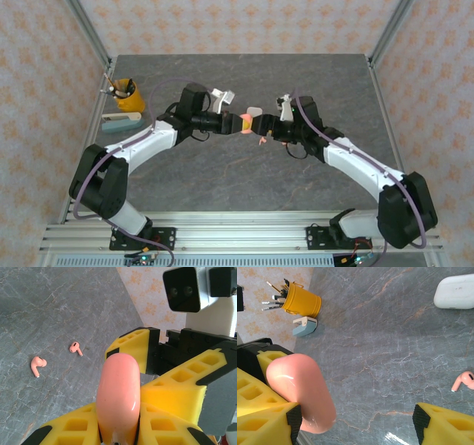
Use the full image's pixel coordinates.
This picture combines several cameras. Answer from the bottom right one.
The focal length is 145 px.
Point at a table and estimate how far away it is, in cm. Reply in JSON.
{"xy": [385, 341], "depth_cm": 28.9}
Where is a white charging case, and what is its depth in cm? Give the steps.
Location: (455, 291)
Edge pixels: (453, 275), (453, 308)
Size in pixels = 308 − 275 = 33 px
Real size ≈ 4.5 cm
Depth = focal length × real size / size in pixels = 145 × 4.5 / 33 = 19.8 cm
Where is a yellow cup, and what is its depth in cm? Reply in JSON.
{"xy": [304, 304], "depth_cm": 49.0}
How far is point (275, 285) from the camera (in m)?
0.631
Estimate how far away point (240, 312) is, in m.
0.564
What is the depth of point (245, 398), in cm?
8.9
